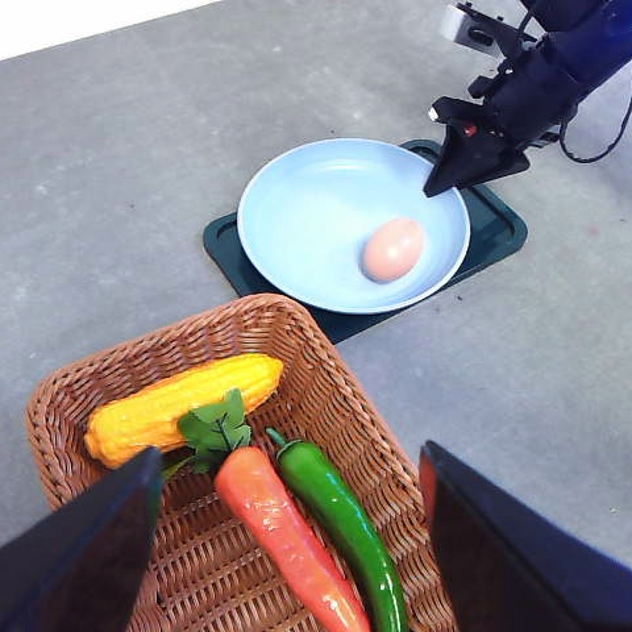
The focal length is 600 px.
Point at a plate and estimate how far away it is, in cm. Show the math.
Location: (314, 204)
Opposite edges: (237, 225), (469, 225)
Span in pixels = 469 - 237 = 232 px
Physical span: about 21.0 cm
Depth = focal length * physical span / span in pixels = 600 * 21.0 / 232 = 54.3 cm
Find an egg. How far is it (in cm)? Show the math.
Location: (393, 250)
Opposite edges: (368, 275), (419, 224)
Span in pixels = sqrt((419 - 368)^2 + (275 - 224)^2) = 72 px
Physical span: about 6.8 cm
Depth = focal length * physical span / span in pixels = 600 * 6.8 / 72 = 56.7 cm
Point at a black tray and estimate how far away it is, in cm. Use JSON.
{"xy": [498, 229], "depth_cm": 57.6}
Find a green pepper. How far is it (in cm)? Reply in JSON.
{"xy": [307, 473], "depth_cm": 38.3}
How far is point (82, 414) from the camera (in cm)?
40.2
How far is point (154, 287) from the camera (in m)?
0.519
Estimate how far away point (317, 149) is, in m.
0.596
